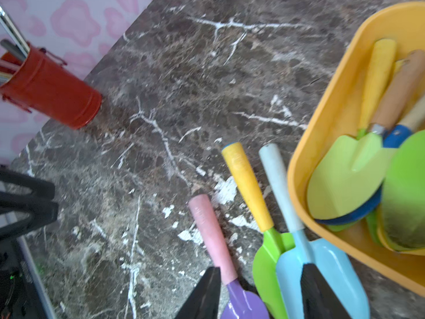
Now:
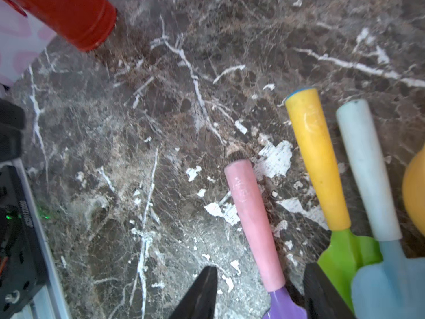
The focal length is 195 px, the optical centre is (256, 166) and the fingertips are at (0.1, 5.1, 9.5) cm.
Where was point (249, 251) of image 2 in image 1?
[212, 261]
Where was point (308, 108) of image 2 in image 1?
[234, 154]
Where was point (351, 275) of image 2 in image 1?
[277, 259]
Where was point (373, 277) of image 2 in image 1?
[290, 258]
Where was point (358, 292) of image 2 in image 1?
[281, 269]
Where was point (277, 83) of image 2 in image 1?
[223, 137]
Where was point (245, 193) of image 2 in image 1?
[203, 217]
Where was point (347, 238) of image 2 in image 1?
[270, 235]
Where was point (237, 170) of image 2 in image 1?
[196, 202]
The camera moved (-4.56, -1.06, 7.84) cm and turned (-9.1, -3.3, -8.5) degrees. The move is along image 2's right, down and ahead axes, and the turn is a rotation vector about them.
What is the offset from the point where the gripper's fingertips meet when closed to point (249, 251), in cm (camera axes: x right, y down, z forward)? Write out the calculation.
In image 1: (212, 261)
Lens distortion: small
Without the rotation = (212, 261) rotated by (9.1, 3.3, 8.5) degrees = (215, 218)
Disparity in x = 215 - 249 = -34 px
Pixels from centre = 215 - 256 = -41 px
Depth = (focal length * move right - pixels from centre * move ahead) / disparity = (195 * (-4.56) - (-41) * 7.84) / (-34) = (-889.2 - (-321.44)) / (-34) = -567.76 / (-34) = 16.7 cm
Right of the camera ~ -0.6 cm
Down from the camera ~ 6.7 cm
From the fingertips = (right, down, depth) - fingertips = (-0.6, 6.7, 16.7) - (0.1, 5.1, 9.5) = (-0.7, 1.6, 7.2) cm
Between the fingers? no
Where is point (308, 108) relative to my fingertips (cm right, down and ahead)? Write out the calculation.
In image 1: (234, 154)
Lens distortion: small
Without the rotation = (234, 154) rotated by (9.1, 3.3, 8.5) degrees = (249, 120)
Disparity in x = 249 - 308 = -59 px
Pixels from centre = 249 - 256 = -7 px
Depth = (focal length * move right - pixels from centre * move ahead) / disparity = (195 * (-4.56) - (-7) * 7.84) / (-59) = (-889.2 - (-54.88)) / (-59) = -834.32 / (-59) = 14.1 cm
Right of the camera ~ 3.8 cm
Down from the camera ~ -4.0 cm
From the fingertips = (right, down, depth) - fingertips = (3.8, -4.0, 14.1) - (0.1, 5.1, 9.5) = (3.7, -9.1, 4.6) cm
Between the fingers? no
